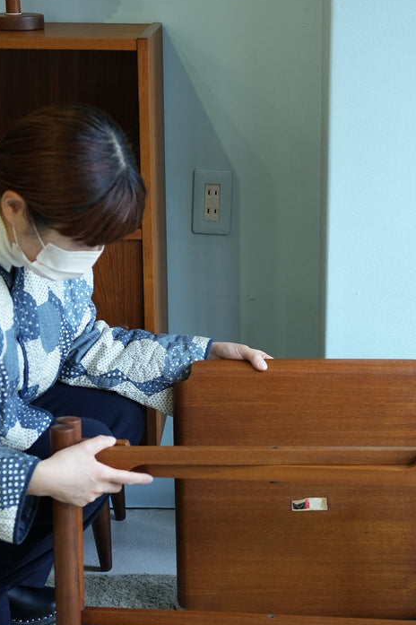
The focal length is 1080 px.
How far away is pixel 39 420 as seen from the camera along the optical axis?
5.54 feet

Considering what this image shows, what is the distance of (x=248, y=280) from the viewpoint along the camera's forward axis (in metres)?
2.28

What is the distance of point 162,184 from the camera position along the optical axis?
2.22 m

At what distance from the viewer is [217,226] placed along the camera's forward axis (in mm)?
2246

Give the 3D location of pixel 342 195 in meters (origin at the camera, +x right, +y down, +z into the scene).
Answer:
(0.24, -0.20, 1.91)

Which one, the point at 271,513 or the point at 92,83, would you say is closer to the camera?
the point at 271,513

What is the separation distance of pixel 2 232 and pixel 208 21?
821 millimetres

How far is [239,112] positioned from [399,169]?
17.2 inches

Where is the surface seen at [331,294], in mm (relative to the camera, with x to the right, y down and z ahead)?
(222, -32, 1947)

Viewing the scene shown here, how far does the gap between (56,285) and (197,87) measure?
26.3 inches

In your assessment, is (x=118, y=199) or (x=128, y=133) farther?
(x=128, y=133)

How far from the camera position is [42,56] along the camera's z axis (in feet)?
7.21

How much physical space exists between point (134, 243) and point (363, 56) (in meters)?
0.52

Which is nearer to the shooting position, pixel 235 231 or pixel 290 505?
pixel 290 505

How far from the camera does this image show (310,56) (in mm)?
2169

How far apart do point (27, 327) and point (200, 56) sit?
2.56 ft

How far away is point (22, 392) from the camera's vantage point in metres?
1.72

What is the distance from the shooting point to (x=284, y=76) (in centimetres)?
218

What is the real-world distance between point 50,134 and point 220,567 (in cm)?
72

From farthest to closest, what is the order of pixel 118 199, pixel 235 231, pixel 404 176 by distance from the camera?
1. pixel 235 231
2. pixel 404 176
3. pixel 118 199

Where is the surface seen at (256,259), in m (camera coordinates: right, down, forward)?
(0.10, -0.11, 2.27)

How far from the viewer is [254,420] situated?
1697 millimetres

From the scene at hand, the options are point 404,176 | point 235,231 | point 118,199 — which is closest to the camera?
point 118,199
